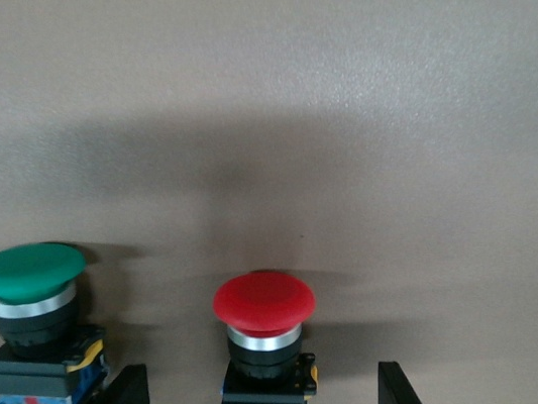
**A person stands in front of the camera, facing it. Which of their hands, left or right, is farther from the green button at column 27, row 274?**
left

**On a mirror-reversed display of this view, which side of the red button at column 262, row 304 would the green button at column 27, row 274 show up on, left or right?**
right

